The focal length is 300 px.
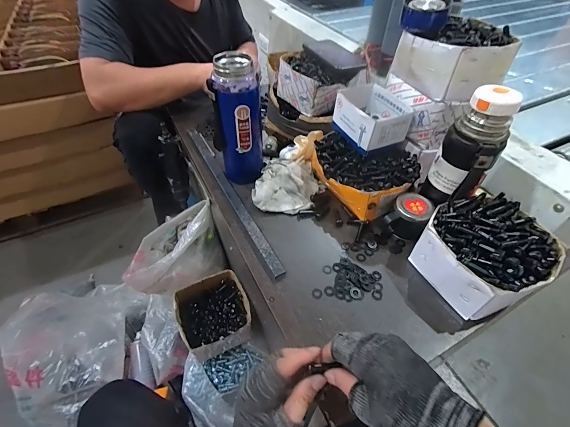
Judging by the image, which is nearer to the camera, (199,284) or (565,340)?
(199,284)

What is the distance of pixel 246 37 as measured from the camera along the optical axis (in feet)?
3.531

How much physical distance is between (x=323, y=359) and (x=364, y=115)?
36.9cm

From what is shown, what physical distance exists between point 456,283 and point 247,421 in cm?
31.0

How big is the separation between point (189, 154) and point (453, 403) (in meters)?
0.647

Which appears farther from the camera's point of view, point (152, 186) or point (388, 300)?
point (152, 186)

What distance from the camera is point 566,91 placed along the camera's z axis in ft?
2.444

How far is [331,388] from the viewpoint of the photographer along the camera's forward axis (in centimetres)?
34.7

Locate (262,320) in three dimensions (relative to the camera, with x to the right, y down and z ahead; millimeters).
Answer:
(-45, 210, 584)

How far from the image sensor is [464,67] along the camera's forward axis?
43.3 cm

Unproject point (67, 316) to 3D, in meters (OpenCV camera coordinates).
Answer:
(-0.597, 0.284, 0.821)

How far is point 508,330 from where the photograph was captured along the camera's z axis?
0.975 meters

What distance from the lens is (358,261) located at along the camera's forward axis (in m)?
0.473

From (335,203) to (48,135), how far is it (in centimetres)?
106.4

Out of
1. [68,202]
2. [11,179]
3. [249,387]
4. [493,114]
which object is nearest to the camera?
[249,387]

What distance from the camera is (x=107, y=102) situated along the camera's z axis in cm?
71.7

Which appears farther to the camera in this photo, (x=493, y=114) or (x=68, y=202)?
(x=68, y=202)

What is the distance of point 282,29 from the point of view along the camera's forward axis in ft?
3.780

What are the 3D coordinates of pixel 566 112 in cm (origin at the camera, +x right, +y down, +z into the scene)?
(65.4, -23.5, 69.4)

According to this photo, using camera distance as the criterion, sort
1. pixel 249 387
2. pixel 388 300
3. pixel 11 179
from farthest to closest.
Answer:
1. pixel 11 179
2. pixel 388 300
3. pixel 249 387

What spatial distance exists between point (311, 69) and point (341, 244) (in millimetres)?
380

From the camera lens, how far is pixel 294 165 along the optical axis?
22.69 inches

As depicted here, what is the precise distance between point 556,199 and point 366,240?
1.067 feet
